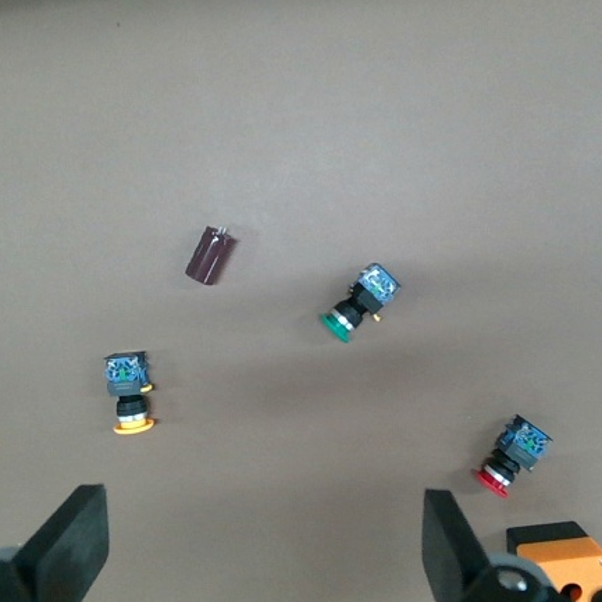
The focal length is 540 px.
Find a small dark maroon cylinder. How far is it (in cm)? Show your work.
Pixel: (216, 245)
Edges: (198, 281), (224, 228)
Apparent size = √((224 - 198)² + (281 - 228)²) = 59 px
Real size ≈ 5.7 cm
Depth = focal length · real size / apparent size = 540 · 5.7 / 59 = 52.2 cm
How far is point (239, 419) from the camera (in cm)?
56.0
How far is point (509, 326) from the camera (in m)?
0.54
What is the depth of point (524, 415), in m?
0.56
